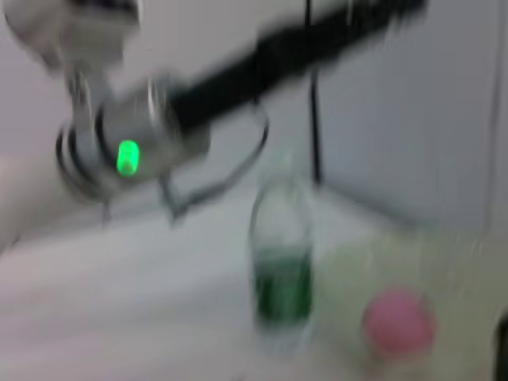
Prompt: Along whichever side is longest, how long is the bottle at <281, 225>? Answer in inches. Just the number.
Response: 7.1

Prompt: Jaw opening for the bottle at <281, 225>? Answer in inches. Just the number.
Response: 2.2

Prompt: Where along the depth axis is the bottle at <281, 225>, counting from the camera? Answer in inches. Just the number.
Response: 16.9

